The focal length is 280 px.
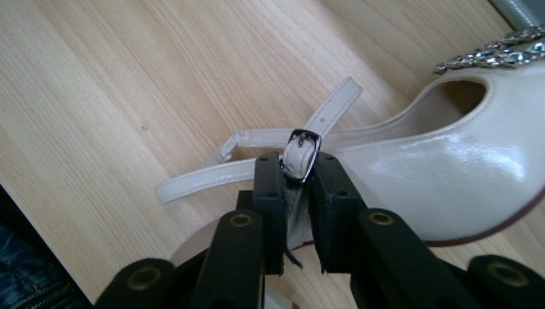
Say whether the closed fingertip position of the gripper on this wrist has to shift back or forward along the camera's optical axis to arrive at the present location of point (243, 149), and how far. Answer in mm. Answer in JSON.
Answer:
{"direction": "forward", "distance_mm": 57}

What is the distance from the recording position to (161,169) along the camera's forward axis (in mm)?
168

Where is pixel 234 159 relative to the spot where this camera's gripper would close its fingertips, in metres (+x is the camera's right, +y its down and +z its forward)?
(-0.031, -0.006, 0.057)

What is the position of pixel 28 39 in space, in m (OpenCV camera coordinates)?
(-0.149, -0.071, 0.171)

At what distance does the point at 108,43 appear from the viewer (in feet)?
0.561

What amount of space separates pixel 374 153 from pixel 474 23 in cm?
14.7

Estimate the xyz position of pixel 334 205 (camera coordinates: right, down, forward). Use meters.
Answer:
(0.017, 0.013, 0.074)

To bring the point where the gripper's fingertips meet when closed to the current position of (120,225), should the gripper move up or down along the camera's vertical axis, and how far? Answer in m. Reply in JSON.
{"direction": "down", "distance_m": 0.034}

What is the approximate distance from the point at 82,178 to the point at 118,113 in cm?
4.4

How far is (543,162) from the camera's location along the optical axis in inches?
3.24

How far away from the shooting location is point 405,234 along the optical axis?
0.063 m

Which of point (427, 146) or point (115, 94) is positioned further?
point (115, 94)

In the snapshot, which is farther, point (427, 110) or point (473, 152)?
point (427, 110)

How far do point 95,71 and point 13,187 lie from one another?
0.085 metres

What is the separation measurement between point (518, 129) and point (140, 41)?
18.9cm

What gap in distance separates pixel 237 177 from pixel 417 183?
70 millimetres

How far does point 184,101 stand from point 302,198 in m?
0.108

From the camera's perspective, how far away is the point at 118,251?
16.5cm

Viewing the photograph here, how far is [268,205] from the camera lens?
7.6 cm

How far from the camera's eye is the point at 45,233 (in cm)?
16.5

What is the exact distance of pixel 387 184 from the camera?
3.66 inches

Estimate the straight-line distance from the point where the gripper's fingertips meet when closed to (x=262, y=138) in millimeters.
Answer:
62

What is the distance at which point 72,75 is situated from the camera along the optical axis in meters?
0.170

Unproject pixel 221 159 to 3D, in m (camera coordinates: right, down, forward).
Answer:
(-0.030, 0.002, 0.169)
